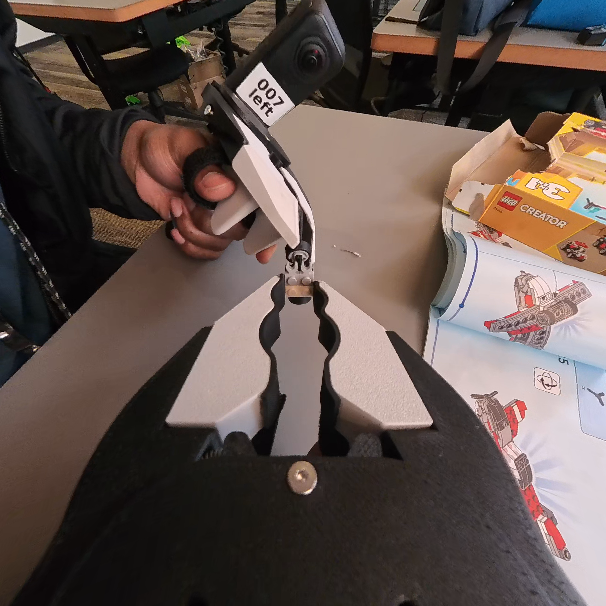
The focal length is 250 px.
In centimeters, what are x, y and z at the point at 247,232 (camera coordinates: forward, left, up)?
(21.0, 4.6, 5.8)

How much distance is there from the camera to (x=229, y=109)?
0.531 ft

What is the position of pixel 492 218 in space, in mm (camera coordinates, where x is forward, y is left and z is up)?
(261, -194, 87)

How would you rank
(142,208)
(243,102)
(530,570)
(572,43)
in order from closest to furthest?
1. (530,570)
2. (243,102)
3. (142,208)
4. (572,43)

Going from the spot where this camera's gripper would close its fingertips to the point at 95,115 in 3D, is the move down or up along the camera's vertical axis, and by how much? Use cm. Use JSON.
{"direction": "up", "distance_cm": 15.0}

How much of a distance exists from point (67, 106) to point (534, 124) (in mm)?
530

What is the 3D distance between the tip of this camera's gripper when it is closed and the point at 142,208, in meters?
0.191

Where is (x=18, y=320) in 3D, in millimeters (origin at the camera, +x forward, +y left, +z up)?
(212, 237, -14)

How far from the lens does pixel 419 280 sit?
23.7cm

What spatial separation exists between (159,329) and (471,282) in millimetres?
242

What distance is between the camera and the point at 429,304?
0.733 ft

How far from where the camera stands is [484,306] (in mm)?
168

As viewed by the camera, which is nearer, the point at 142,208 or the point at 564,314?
the point at 564,314

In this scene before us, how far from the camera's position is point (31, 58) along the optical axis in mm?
2887

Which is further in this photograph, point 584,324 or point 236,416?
point 584,324

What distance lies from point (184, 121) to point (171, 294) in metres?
2.494

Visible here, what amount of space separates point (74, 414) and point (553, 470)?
320mm

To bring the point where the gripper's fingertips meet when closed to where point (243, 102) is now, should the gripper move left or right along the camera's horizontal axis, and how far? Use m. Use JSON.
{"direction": "left", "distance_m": 0.048}

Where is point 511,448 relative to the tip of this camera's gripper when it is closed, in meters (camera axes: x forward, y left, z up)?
(0.011, -0.136, -0.109)

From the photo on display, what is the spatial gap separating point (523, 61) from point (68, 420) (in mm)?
1044

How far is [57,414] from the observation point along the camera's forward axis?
0.597ft

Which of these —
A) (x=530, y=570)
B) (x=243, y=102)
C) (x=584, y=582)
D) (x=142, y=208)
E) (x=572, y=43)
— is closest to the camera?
(x=530, y=570)

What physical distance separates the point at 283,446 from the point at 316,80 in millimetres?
270

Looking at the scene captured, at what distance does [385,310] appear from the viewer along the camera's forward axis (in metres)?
0.222

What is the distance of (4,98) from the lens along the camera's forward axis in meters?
0.202

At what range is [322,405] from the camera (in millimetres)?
172

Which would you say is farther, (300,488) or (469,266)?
(469,266)
